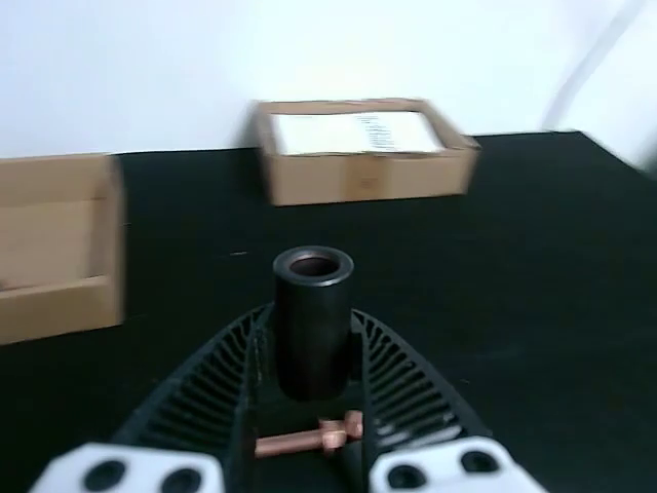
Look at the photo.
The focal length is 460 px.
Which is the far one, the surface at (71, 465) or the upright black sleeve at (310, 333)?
The upright black sleeve at (310, 333)
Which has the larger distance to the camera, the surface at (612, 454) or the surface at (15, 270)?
The surface at (15, 270)
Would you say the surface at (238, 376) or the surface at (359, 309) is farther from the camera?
The surface at (359, 309)
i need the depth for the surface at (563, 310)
344 mm
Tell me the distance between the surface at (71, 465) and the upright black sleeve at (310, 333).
56 mm
